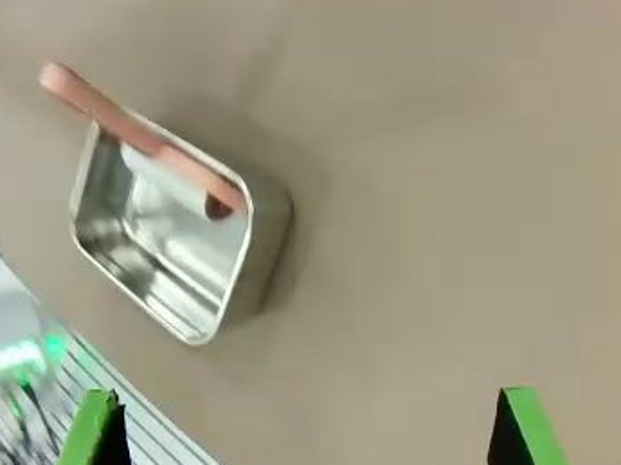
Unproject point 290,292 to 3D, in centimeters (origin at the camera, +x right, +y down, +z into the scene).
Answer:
(-1.4, 4.3, 46.3)

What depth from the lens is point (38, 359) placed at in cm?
88.4

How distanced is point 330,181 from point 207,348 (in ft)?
0.569

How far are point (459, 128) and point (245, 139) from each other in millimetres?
169

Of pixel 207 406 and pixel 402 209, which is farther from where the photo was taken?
pixel 207 406

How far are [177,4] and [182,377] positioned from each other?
0.314m

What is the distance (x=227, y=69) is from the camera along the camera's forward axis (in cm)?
49.2

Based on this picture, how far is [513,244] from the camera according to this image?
371mm

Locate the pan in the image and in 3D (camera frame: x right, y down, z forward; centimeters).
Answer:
(179, 231), at (-10.7, -0.1, 52.6)

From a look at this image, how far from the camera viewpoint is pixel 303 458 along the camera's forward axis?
46.1cm

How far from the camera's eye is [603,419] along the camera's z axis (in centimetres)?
34.0

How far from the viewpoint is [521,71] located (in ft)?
1.193

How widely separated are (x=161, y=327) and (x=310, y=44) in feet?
0.870

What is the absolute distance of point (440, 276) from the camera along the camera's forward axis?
39.7 centimetres

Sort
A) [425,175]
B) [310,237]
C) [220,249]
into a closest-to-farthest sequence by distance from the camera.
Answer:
[425,175]
[310,237]
[220,249]

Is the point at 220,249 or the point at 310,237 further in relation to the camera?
the point at 220,249

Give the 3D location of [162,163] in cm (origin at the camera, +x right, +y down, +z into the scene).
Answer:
(-10.2, -4.8, 44.2)

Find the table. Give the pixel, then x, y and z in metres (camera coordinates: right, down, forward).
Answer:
[555,67], at (0.141, -0.095, 0.352)

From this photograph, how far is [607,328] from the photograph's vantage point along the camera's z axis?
339 mm
